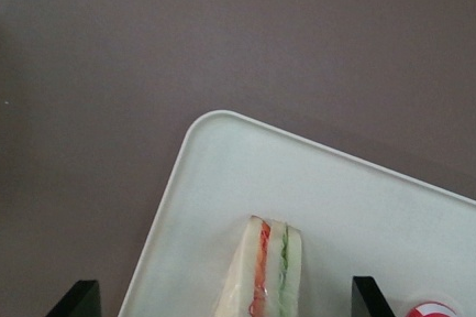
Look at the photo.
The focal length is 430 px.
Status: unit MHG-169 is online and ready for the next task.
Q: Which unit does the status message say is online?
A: The unit that is online is MHG-169.
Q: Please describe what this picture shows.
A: A wrapped sandwich with red and green filling lies on a pale tray on a brownish-grey surface, with a red and white item partly visible at the lower right and two dark gripper fingertips at the bottom edge.
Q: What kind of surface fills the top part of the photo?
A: A plain brownish-grey surface
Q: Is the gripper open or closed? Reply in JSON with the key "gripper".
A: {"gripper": "open"}
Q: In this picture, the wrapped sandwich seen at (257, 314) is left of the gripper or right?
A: To reach the wrapped sandwich seen at (257, 314), the hand has to go right.
